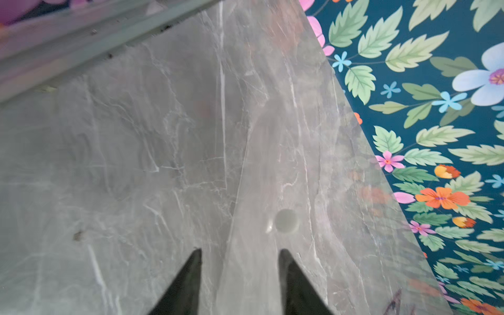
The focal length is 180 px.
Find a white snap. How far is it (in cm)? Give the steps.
Location: (284, 221)
Opposite edges: (284, 209), (287, 233)
Apparent size = √((287 − 284)² + (233 − 209)²) = 24 px
True size ≈ 3.0 cm
Distance from the camera = focal length × true size ÷ apparent size = 180 × 3.0 ÷ 24 = 22.5 cm
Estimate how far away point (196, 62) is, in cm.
18.8
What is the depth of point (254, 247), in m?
0.201
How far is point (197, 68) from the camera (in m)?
0.188
